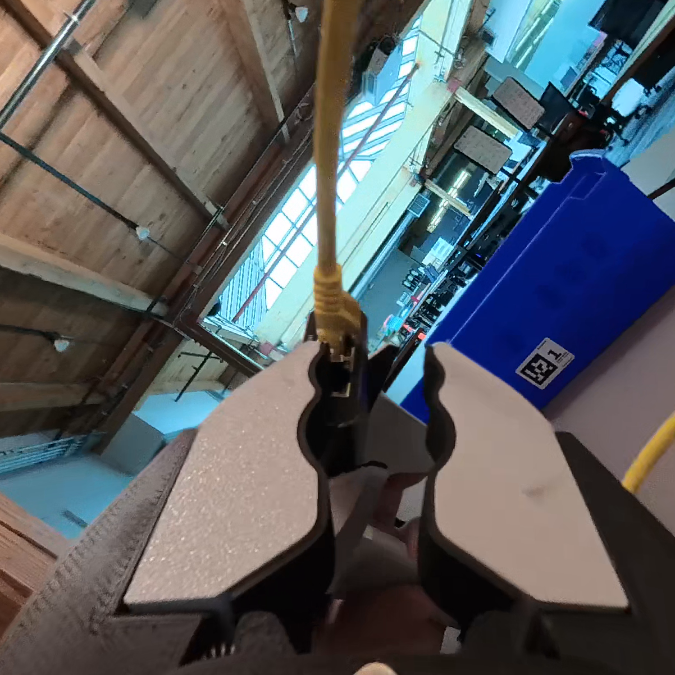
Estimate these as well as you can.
Camera-to-spot at <39, 182> range? (Unit: centimeters) No need to be exact. Digits only.
Answer:
346
What's the spatial distance between the spot at <249, 580> and the spot at <614, 633>? (Unit: centimeters) No need to be exact. Digits only.
Answer:
5
The spot at <8, 24> is it farther from camera than the spot at <179, 151>? Write 1 for yes and 0 for no.
Answer:
0
